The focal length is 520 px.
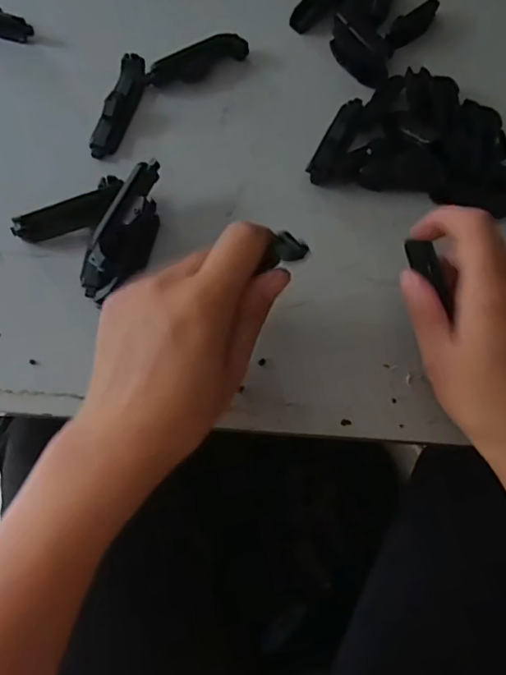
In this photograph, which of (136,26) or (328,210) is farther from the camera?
(136,26)

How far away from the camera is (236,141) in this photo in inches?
13.87

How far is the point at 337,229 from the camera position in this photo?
34.1cm

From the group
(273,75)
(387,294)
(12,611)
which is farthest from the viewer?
(273,75)

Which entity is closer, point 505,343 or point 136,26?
point 505,343

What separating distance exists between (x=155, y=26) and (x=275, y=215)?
0.177 metres

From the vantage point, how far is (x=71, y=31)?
375mm

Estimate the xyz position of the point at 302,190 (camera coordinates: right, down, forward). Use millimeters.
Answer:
(33, -96, 342)

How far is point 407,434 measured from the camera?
0.988 feet

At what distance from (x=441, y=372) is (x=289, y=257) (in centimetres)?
10.6

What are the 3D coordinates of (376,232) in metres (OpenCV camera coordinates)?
(0.080, -0.068, 0.338)

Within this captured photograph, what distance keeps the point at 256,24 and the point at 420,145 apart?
157 millimetres

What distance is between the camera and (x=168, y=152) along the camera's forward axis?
347mm

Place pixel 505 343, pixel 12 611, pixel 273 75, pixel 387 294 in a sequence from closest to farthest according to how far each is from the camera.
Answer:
1. pixel 12 611
2. pixel 505 343
3. pixel 387 294
4. pixel 273 75

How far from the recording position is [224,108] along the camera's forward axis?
35.8cm

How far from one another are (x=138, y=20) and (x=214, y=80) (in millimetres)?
81

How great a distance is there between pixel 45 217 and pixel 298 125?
17.8 cm

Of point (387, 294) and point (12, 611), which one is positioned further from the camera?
point (387, 294)

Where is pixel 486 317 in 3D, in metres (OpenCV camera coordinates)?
(0.115, -0.010, 0.255)

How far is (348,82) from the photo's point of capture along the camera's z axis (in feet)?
1.191

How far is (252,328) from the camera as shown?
24.1cm

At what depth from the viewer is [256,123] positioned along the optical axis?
1.169 feet

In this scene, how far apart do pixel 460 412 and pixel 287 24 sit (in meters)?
0.301
